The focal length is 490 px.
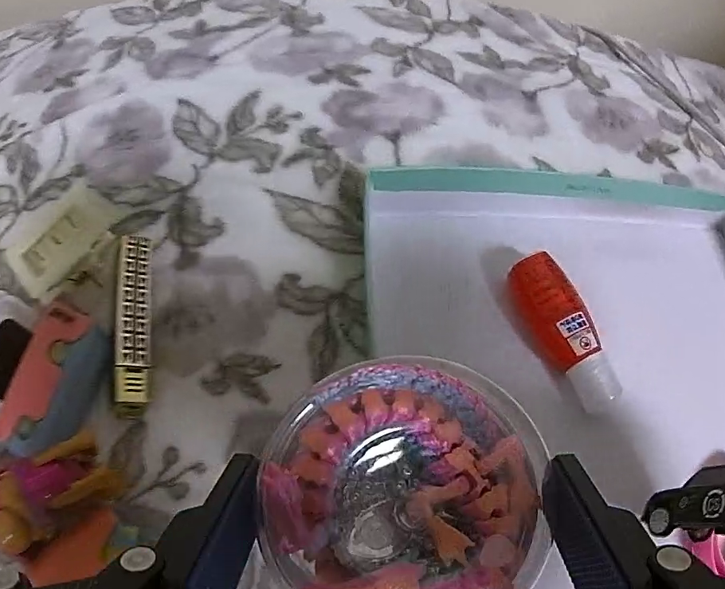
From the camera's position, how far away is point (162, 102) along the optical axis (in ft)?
0.911

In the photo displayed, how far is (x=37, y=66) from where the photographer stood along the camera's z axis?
0.308 m

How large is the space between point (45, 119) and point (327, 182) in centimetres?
21.9

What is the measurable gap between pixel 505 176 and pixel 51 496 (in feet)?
0.769

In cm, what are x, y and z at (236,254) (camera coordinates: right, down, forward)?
(-6.0, -2.0, 22.9)

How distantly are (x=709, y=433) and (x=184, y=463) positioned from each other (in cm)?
24.7

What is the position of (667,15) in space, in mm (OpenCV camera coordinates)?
(270, -266, 333)

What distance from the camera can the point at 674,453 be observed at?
0.187 meters

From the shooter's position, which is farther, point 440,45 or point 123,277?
point 440,45

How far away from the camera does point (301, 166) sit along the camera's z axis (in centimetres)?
25.3

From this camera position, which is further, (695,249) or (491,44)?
(491,44)

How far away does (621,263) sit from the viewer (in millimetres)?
233

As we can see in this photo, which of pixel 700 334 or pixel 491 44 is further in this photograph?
pixel 491 44

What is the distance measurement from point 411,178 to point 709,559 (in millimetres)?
222

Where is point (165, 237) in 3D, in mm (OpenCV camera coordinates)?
(-100, -30, 233)

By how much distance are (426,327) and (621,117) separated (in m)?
0.215

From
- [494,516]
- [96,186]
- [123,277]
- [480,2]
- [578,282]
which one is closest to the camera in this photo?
[494,516]

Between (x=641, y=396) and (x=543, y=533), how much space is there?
133 millimetres

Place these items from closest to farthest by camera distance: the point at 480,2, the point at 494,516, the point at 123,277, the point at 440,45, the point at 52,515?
the point at 494,516, the point at 52,515, the point at 123,277, the point at 440,45, the point at 480,2

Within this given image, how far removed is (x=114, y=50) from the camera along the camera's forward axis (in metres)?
0.310

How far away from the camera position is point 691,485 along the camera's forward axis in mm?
139

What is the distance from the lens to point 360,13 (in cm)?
32.6

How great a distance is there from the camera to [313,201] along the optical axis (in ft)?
0.800
